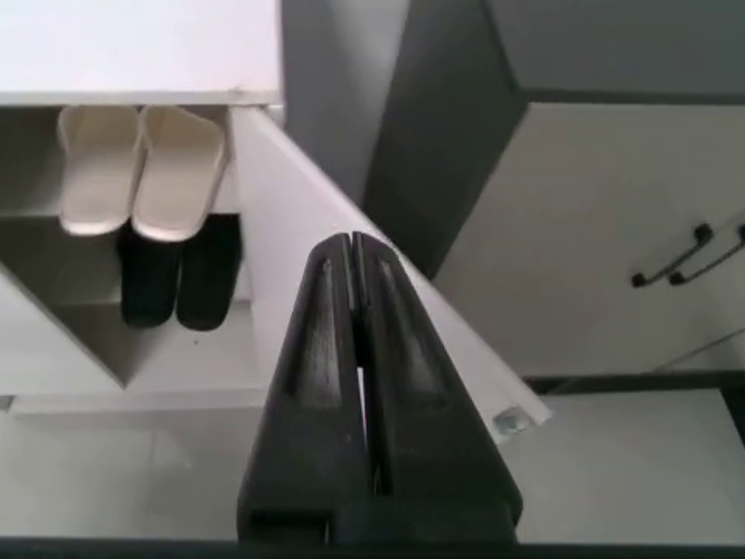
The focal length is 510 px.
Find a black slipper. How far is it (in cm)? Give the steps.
Pixel: (213, 250)
Endpoints: (182, 268), (236, 275)
Span in pixels = √((236 − 182)² + (275 − 268)²) = 54 px
Actual span ≈ 8.3 cm
Distance from the camera = focal length × actual span / span in pixels = 510 × 8.3 / 54 = 78.4 cm
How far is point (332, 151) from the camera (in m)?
0.848
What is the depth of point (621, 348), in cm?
85.1
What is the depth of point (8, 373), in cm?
82.5
